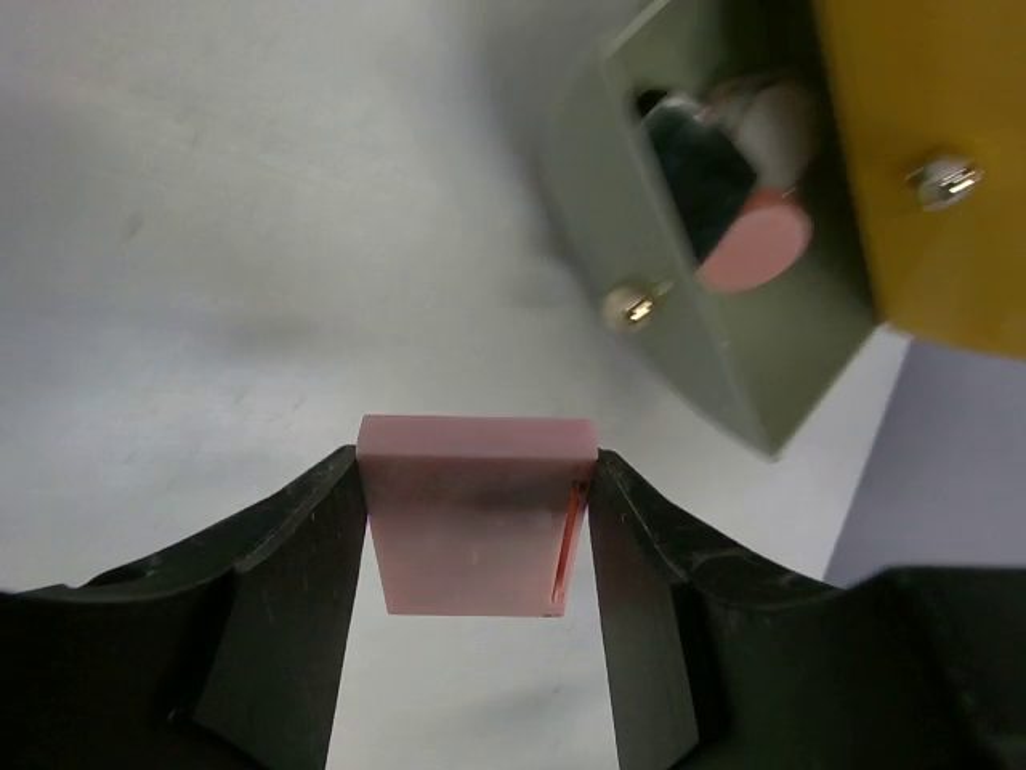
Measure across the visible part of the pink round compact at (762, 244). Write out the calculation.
Physical size: about 5.3 cm
Endpoints: (729, 292), (795, 199)
Size in pixels = sqrt((795 - 729)^2 + (292 - 199)^2) = 114 px
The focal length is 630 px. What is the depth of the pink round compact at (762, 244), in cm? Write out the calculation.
Depth = focal length * physical size / size in pixels = 630 * 5.3 / 114 = 29.3 cm
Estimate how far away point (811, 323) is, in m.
0.334
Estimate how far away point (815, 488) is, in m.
0.535
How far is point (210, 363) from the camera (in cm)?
23.8
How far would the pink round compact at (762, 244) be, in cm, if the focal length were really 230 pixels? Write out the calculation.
Depth = focal length * physical size / size in pixels = 230 * 5.3 / 114 = 10.7 cm
